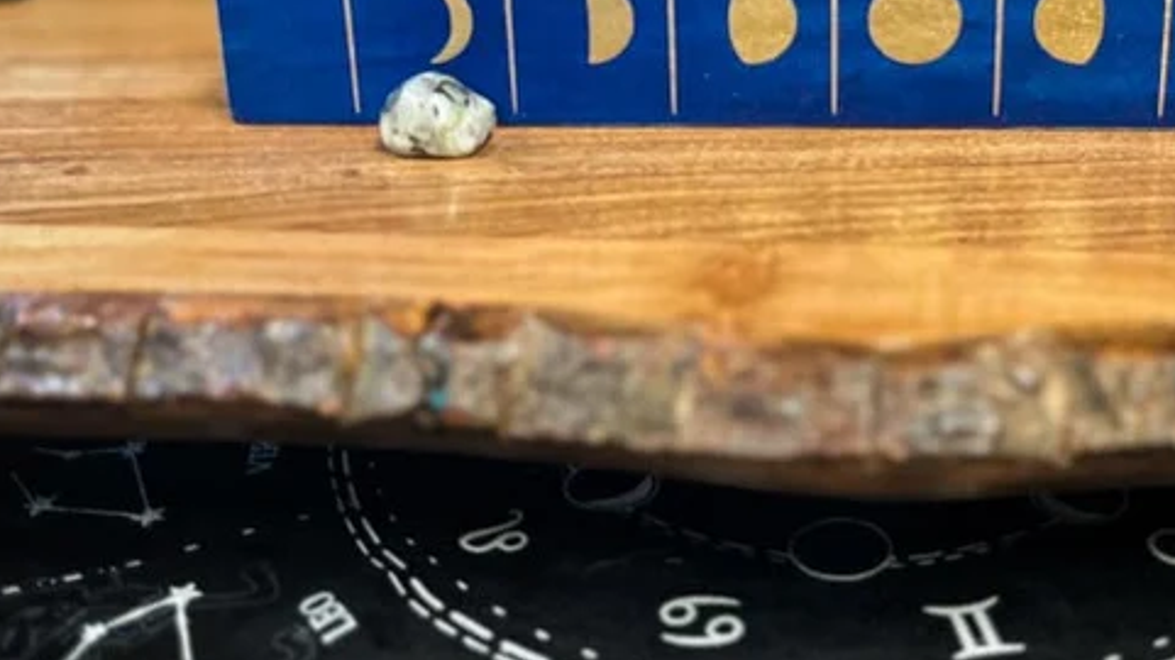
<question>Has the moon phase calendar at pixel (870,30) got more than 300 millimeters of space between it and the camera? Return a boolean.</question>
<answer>true</answer>
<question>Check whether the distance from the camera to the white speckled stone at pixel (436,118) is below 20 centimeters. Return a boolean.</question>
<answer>false</answer>
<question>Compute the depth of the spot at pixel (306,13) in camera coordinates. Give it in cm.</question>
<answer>54.5 centimeters</answer>
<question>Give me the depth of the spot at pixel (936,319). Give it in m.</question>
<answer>0.466 meters</answer>
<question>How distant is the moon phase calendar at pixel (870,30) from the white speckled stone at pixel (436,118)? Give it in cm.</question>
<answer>10.1 centimeters</answer>
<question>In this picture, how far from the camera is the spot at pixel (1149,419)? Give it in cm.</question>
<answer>45.7 centimeters</answer>
